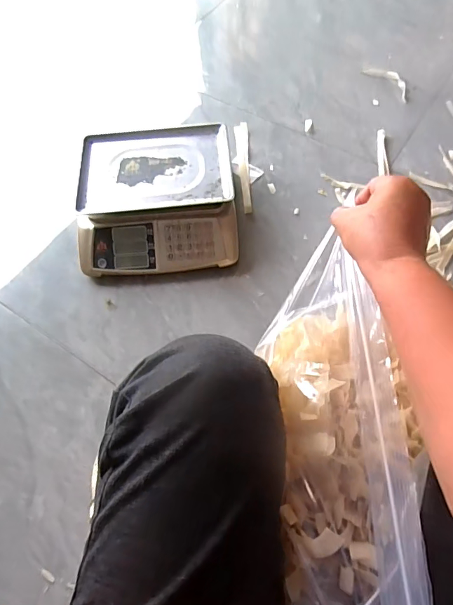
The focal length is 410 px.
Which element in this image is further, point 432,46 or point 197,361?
point 432,46

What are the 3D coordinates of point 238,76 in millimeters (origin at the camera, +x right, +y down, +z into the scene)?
(36, -663, 1207)

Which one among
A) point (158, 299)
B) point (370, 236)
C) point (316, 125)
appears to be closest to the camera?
point (370, 236)

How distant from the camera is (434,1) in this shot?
1387 millimetres

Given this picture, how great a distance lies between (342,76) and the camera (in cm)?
120.1

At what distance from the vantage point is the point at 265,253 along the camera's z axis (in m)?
0.92

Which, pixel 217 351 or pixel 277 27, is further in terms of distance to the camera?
pixel 277 27

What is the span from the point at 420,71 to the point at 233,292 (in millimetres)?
897

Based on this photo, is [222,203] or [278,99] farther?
[278,99]

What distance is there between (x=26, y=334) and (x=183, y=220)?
1.325 ft

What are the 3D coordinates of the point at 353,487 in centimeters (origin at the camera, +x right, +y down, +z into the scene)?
(12.7, 18.5, 41.1)

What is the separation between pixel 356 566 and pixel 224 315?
21.43 inches

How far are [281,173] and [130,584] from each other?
93.0 centimetres

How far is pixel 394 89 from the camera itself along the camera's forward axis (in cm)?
116.5

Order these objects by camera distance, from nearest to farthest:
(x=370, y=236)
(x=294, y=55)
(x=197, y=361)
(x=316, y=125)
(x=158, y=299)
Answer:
(x=370, y=236) → (x=197, y=361) → (x=158, y=299) → (x=316, y=125) → (x=294, y=55)

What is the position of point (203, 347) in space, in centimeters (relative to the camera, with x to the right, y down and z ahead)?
(-2.2, 4.3, 39.1)

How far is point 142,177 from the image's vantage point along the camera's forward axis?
911 mm

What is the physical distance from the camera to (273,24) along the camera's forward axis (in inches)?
51.62

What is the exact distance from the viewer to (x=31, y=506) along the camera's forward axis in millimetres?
702

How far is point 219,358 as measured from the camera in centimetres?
37.7

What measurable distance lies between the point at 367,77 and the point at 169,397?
1203mm

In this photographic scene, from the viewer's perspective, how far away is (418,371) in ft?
0.86

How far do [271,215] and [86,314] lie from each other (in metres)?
0.47
